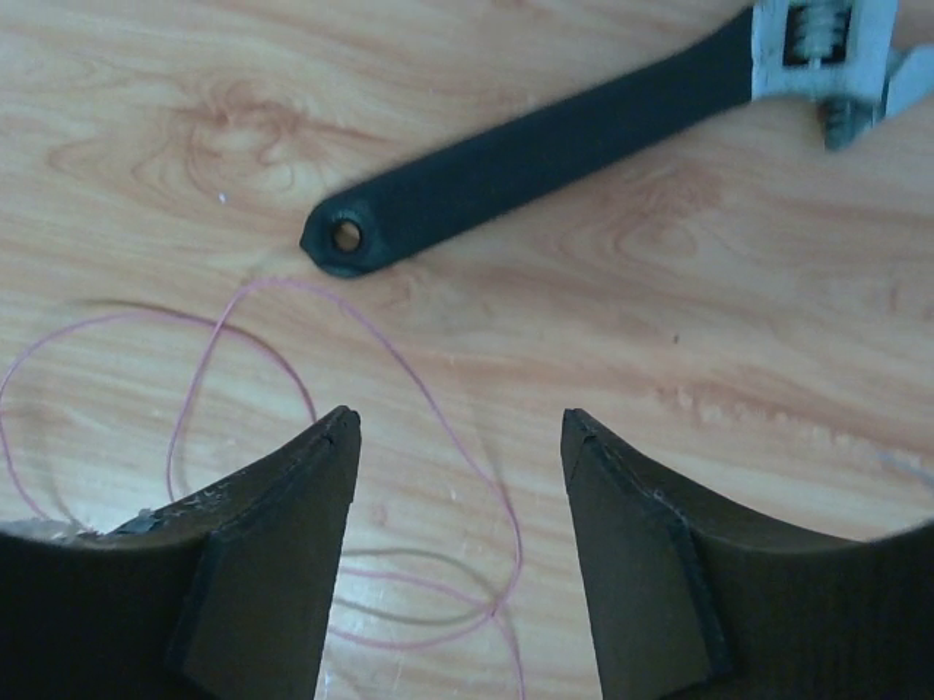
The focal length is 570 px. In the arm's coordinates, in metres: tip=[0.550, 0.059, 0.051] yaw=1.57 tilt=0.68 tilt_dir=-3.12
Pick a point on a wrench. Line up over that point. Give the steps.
Wrench: pixel (584, 139)
Going straight down, the gripper lands at: (444, 391)
Offset right in the picture: about 0.039 m
Offset up in the picture: about 0.073 m
Picture right, in the arm's axes = (cos(yaw), sin(yaw)) = (cos(1.57), sin(1.57)) = (0.001, 1.000)
Picture up, in the arm's axes = (-sin(yaw), cos(yaw)) = (-1.000, 0.001)
Move = offset right * picture right + offset up * picture up = 0.039 * (0.001, 1.000) + 0.073 * (-1.000, 0.001) = (-0.073, 0.039) m
Goal = tip + move = (0.550, 0.059) + (-0.073, 0.039) = (0.477, 0.098) m
Distance to move = sqrt((-0.073)^2 + 0.039^2) = 0.083 m
Lined up to begin with (within 0.02 m)? 0.083 >= 0.02, so no
